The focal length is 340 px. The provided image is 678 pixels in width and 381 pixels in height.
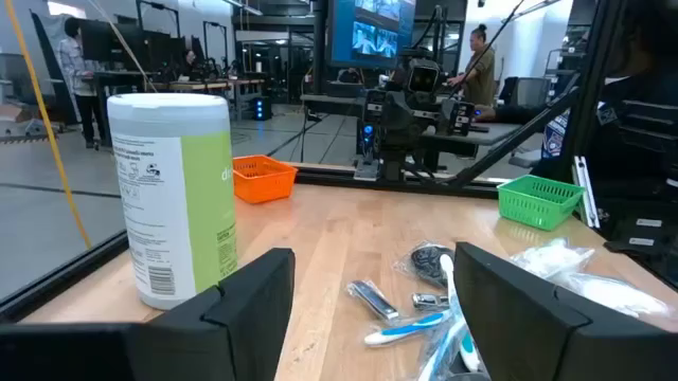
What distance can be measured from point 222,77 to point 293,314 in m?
5.024

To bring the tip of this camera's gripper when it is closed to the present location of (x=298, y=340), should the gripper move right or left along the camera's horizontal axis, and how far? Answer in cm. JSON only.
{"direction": "left", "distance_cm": 5.2}

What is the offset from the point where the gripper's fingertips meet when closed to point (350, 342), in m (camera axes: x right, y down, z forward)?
(-0.002, 0.124, 0.220)

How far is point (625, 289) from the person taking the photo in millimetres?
398

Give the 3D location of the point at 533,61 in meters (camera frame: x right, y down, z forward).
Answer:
(2.500, -1.726, 4.440)

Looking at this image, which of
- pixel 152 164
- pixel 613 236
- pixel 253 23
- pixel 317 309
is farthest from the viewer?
pixel 253 23

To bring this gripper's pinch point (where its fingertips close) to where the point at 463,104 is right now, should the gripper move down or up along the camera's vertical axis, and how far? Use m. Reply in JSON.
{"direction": "up", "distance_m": 0.170}

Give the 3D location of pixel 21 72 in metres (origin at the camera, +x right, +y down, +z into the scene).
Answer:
(-4.367, -1.660, 4.642)

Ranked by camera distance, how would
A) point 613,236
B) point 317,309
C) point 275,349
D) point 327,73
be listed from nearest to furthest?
point 275,349, point 317,309, point 613,236, point 327,73

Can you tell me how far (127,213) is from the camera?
1.081 feet

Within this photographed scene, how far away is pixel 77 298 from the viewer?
367 millimetres

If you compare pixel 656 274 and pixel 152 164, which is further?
pixel 656 274

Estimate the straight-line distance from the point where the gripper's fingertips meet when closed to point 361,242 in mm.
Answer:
418

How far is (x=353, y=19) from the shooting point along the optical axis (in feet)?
4.242

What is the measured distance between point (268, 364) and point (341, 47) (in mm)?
1337

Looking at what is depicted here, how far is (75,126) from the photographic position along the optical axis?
4898 mm

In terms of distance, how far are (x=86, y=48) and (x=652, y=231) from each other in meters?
4.629

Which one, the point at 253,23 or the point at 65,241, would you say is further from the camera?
the point at 253,23

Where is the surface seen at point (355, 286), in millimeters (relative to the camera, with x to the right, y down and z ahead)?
(16, 110, 409)

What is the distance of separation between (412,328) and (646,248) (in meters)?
0.681

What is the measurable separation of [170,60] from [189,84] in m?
0.343

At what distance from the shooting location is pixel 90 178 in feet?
10.498

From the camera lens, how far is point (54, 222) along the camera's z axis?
7.702ft

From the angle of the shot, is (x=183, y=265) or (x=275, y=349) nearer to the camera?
(x=275, y=349)

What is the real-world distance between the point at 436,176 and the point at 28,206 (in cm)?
312.8

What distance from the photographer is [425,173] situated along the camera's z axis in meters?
0.818

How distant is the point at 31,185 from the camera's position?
9.716 ft
